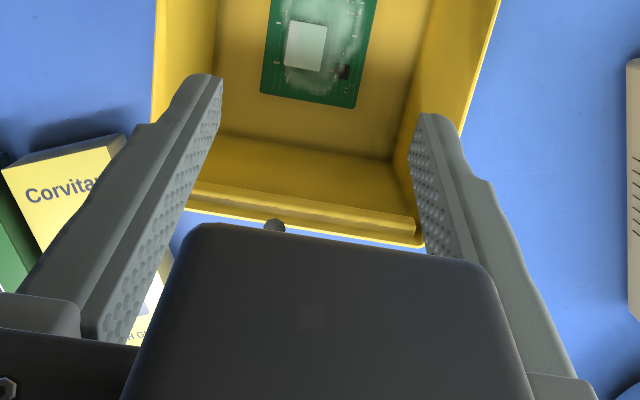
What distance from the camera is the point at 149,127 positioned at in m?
0.13

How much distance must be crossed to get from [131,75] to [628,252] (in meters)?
0.32

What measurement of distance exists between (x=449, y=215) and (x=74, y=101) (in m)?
0.26

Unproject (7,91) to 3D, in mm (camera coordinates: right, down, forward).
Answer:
(-179, -62, 297)

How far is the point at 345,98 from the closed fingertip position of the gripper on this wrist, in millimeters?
131

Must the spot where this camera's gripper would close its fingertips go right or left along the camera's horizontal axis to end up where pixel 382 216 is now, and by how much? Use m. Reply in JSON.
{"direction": "right", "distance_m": 0.028}

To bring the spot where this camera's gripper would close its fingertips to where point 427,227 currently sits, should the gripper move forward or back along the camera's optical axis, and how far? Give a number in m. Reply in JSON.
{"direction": "back", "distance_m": 0.032}

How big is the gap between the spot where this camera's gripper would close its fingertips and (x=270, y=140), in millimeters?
140

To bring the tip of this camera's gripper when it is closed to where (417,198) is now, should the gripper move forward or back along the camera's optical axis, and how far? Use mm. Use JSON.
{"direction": "back", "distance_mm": 20}

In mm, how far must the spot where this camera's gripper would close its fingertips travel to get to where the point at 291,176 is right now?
99

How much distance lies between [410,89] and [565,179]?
0.374ft

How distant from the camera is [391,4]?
0.897 ft

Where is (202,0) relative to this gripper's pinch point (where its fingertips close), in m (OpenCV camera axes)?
(-0.054, -0.066, 0.073)

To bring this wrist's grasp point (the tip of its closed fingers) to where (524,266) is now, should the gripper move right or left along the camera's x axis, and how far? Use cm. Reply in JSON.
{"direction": "right", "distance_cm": 4.3}

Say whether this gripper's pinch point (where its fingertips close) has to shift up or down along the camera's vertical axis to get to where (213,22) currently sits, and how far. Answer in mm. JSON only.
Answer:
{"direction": "up", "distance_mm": 66}

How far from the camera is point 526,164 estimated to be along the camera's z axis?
0.31 meters

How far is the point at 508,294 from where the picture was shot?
0.10 m

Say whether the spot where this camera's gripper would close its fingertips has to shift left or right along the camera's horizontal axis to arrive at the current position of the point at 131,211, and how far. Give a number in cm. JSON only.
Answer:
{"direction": "left", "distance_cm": 3.6}

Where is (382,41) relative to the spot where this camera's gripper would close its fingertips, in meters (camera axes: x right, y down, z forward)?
(0.034, -0.060, 0.115)

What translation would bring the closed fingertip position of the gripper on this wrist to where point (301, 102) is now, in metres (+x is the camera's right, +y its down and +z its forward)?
(-0.010, -0.029, 0.128)
